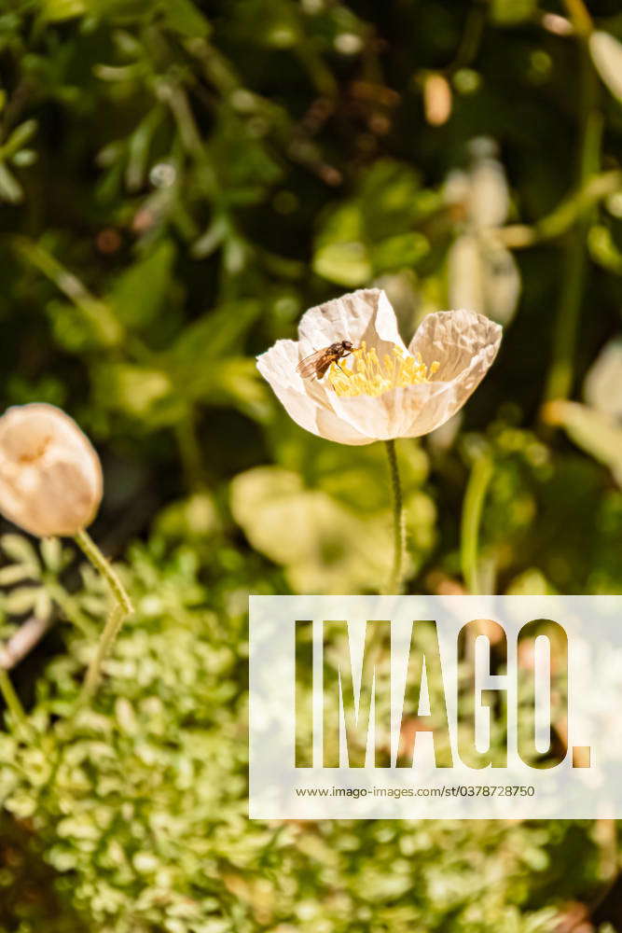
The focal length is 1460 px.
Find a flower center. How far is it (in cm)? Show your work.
Location: (378, 371)
Opposite edges: (328, 377), (439, 365)
Size in the image = sqrt((439 - 328)**2 + (377 - 365)**2) = 112 px
Actual size ~ 1.9 cm
Depth = focal length * actual size / size in the image = 1460 * 1.9 / 112 = 24.8 cm
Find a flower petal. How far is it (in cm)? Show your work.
Location: (455, 369)
Opposite edges: (413, 437), (476, 314)
Size in the image = sqrt((476 - 413)**2 + (437 - 314)**2) = 138 px
Actual size ~ 2.1 cm
Depth = focal length * actual size / size in the image = 1460 * 2.1 / 138 = 22.2 cm
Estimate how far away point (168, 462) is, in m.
0.356
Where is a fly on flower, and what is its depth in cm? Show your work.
Location: (324, 359)
Opposite edges: (298, 373), (352, 343)
Size in the image = sqrt((352 - 298)**2 + (373 - 343)**2) = 62 px
Actual size ~ 1.0 cm
Depth = focal length * actual size / size in the image = 1460 * 1.0 / 62 = 23.5 cm
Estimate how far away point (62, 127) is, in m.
0.340
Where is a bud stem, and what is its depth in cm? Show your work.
Location: (111, 620)
Opposite edges: (89, 535), (90, 699)
Size in the image = sqrt((90 - 89)**2 + (699 - 535)**2) = 164 px
Actual size ~ 2.6 cm
Depth = focal length * actual size / size in the image = 1460 * 2.6 / 164 = 23.1 cm
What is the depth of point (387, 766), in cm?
26.8
